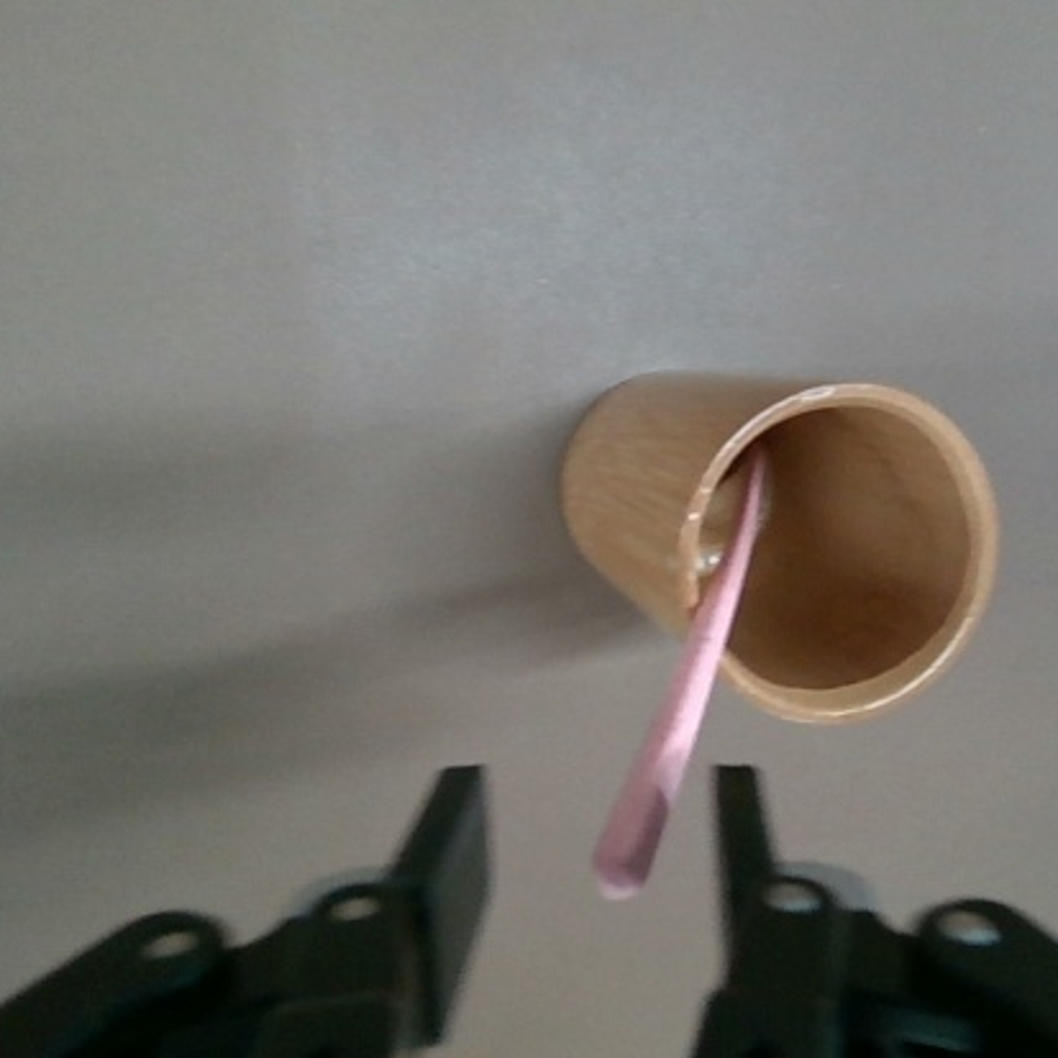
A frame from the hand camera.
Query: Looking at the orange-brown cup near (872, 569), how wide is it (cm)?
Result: Approx. 7.3cm
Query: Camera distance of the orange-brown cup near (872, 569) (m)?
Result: Approx. 0.278m
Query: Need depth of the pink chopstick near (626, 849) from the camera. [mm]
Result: Approx. 156mm
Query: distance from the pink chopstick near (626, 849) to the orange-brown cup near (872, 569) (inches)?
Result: Approx. 5.6in
